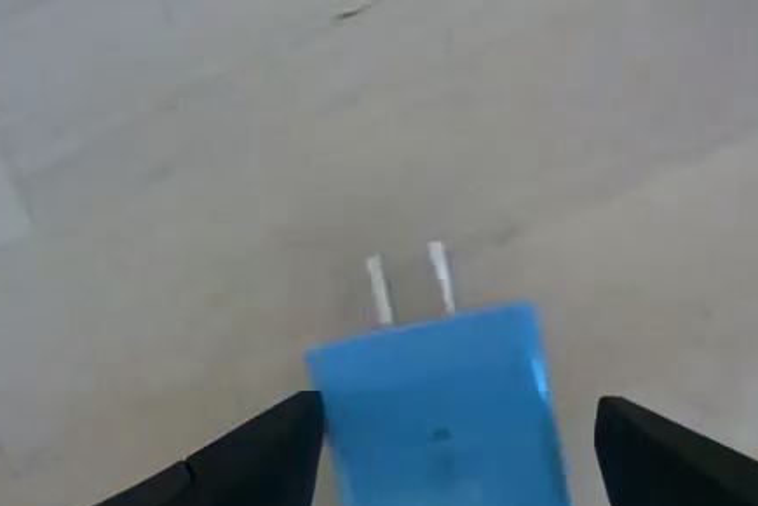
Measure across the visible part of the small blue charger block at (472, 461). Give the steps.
Physical span ~ 4.3 cm
Edges: (338, 485), (559, 446)
Apparent span = sqrt((559 - 338)**2 + (485 - 446)**2) = 224 px
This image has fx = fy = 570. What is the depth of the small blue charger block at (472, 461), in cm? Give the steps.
Distance = focal length * physical span / apparent span = 570 * 4.3 / 224 = 10.9 cm
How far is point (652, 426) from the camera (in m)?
0.09
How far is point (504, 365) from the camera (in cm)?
10.5
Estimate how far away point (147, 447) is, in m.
0.13
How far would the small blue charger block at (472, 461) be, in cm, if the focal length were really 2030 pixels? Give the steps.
Distance = focal length * physical span / apparent span = 2030 * 4.3 / 224 = 39.0 cm
